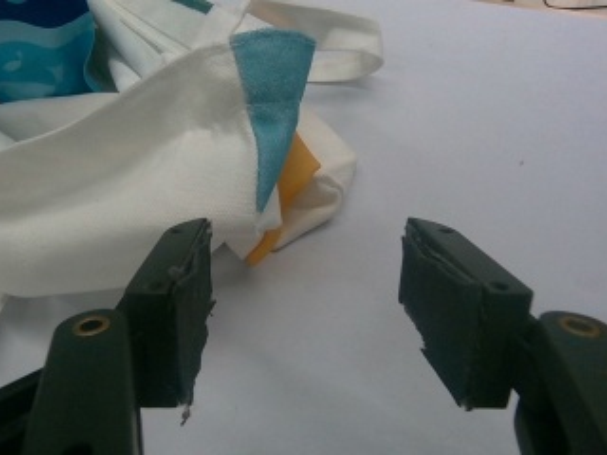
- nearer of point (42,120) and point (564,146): point (42,120)
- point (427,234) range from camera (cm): 9
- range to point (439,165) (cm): 23
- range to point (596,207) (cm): 21
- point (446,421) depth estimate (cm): 15
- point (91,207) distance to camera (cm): 15
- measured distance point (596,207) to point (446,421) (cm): 14
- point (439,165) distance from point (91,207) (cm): 18
